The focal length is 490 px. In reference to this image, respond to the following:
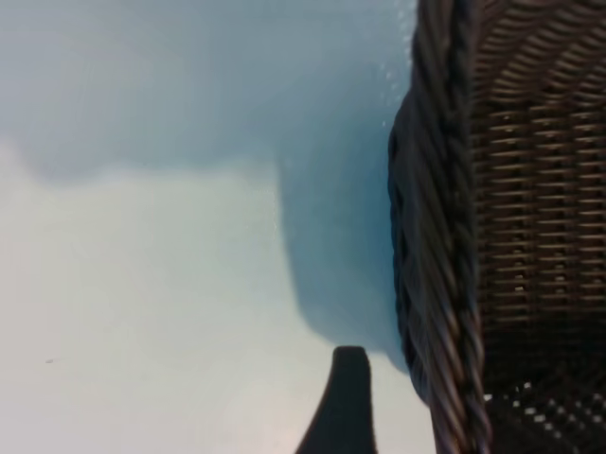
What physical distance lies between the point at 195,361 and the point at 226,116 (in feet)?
0.33

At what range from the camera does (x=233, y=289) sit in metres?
0.20

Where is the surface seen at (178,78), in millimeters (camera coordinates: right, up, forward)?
(-53, 55, 199)

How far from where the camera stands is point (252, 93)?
0.21m

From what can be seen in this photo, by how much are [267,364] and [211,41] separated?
5.41 inches

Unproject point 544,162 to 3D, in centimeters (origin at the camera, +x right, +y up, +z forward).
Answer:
(10.6, 2.3, 22.1)

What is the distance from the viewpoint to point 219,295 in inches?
8.02

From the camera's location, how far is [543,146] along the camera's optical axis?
221 millimetres

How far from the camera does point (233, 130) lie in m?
0.20

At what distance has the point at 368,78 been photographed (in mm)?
218

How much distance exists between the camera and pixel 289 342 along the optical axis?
0.21 meters

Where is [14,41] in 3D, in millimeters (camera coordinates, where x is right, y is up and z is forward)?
(-110, 65, 184)

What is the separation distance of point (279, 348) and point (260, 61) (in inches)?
4.81

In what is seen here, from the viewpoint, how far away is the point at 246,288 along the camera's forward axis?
20.7cm

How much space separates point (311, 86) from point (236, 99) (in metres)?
0.03

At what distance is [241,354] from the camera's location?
0.677 feet

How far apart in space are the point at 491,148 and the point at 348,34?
0.08m

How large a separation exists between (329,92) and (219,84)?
0.156ft
